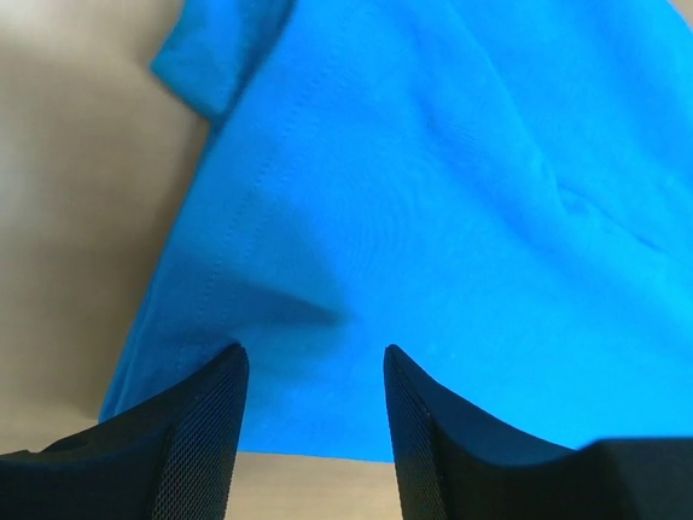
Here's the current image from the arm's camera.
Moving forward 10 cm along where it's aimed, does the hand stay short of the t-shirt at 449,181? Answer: nope
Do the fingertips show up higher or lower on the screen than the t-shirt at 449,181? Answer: lower
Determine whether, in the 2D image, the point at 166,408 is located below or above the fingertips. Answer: below
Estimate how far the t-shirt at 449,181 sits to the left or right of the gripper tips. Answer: 44 mm to the right
